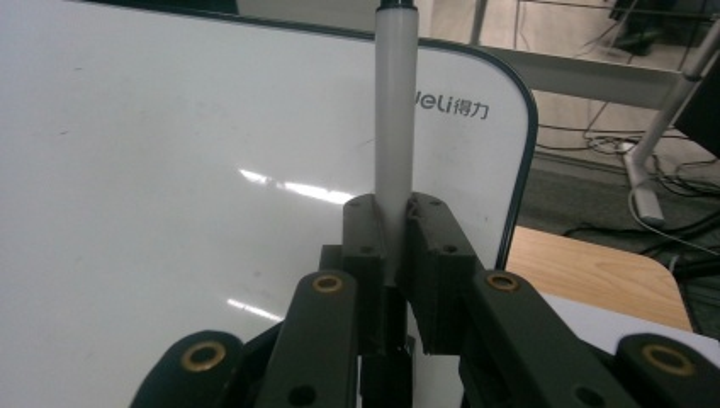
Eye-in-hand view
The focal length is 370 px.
1. distance camera the slim white marker pen at (394,128)
85 mm
2. Tell me the distance from the viewpoint to pixel (542,303).
65 mm
3. nearer the camera? pixel (396,276) or pixel (676,164)
Pixel (396,276)
4. Pixel (75,220) and the slim white marker pen at (394,128): distance?
152 mm
5. Report the depth value at pixel (389,247).
98 mm
6. Pixel (625,118) is how far from the camera?
1894 mm
